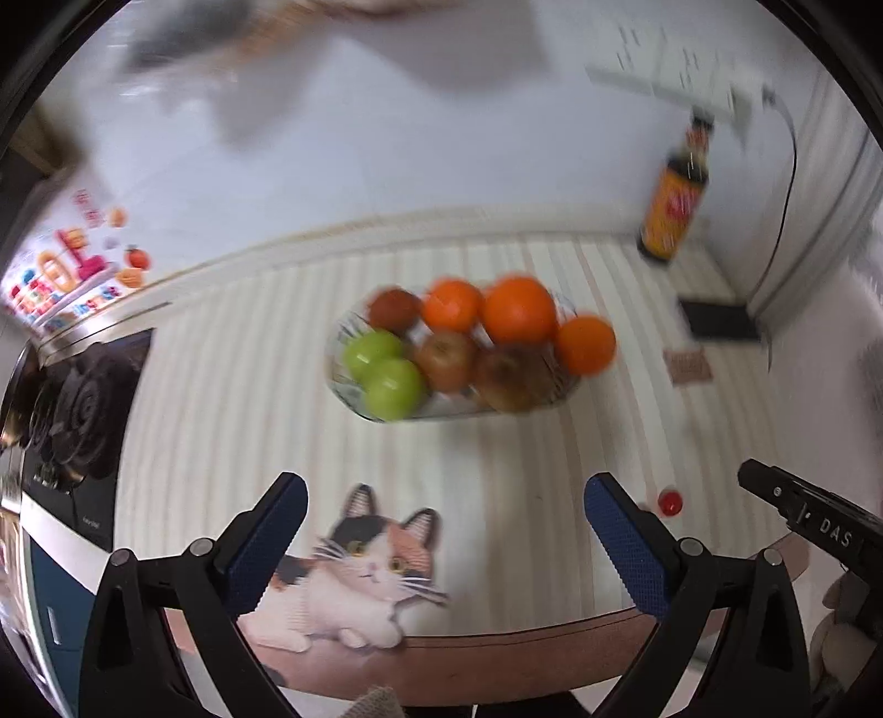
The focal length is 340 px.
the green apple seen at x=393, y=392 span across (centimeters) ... 5.0
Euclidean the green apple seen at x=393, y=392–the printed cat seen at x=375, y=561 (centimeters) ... 15.8
